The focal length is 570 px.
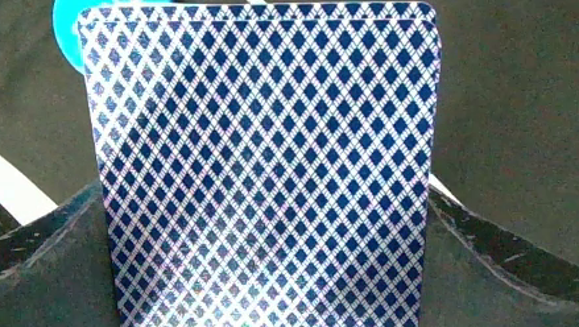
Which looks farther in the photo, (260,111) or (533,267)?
(260,111)

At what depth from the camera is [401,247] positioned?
113 millimetres

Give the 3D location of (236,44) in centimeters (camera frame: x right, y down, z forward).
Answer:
(-0.9, -2.1, 9.9)

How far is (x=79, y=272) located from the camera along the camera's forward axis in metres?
0.10

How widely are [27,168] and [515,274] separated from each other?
227 millimetres

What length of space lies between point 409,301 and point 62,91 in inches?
7.00

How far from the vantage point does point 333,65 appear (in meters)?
0.10

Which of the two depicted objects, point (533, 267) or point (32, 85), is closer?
point (533, 267)

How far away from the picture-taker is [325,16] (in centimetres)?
9.8

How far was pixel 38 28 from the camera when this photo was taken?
22.4 cm

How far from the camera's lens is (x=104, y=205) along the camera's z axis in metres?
0.11

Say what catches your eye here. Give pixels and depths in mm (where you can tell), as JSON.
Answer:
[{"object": "blue round button", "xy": [92, 0]}, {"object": "black felt mat", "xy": [438, 106]}, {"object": "blue-backed playing card", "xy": [265, 119], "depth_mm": 104}]

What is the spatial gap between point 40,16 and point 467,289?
0.20m

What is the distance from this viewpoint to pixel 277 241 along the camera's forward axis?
0.375 ft

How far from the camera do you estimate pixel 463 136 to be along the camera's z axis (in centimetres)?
23.3

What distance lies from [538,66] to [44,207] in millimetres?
220

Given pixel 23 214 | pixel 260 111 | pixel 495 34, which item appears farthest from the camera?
pixel 23 214

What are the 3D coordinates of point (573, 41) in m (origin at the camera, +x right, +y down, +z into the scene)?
(0.107, -0.046, 0.216)
